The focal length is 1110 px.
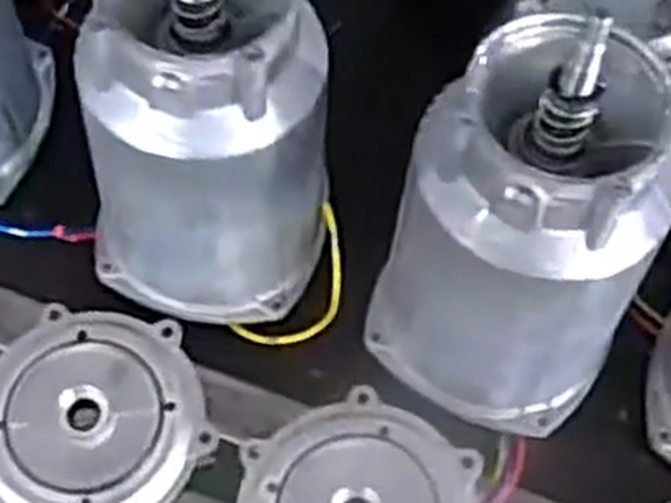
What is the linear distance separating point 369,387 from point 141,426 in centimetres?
12.6

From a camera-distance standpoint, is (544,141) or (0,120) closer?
(544,141)

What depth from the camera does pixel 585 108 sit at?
1.520ft

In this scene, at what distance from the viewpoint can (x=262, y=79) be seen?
1.596 ft

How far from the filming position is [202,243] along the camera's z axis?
56.8cm

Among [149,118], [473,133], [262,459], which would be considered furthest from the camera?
[262,459]

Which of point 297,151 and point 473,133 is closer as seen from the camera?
point 473,133

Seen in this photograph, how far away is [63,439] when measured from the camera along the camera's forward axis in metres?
0.594

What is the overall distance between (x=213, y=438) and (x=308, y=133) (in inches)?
7.27

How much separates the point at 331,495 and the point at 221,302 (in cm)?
12.6

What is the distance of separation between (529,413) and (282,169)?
0.650 ft

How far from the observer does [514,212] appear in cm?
47.8

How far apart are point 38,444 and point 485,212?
0.909 feet

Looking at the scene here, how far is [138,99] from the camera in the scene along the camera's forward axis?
1.645ft

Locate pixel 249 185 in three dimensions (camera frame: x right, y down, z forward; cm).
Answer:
(-4.1, -3.1, 52.8)

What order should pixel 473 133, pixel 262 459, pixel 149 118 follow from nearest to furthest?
pixel 473 133 → pixel 149 118 → pixel 262 459

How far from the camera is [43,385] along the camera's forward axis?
605 millimetres

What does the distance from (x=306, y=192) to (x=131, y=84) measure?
0.129 metres

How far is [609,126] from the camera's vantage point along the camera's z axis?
491 millimetres

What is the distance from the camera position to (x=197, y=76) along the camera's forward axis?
476 mm

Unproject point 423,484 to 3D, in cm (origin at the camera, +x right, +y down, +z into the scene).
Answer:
(4.6, 12.1, 58.4)

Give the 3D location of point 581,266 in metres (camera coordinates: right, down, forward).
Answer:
(0.106, 0.006, 0.480)

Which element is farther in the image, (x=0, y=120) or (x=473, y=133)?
(x=0, y=120)
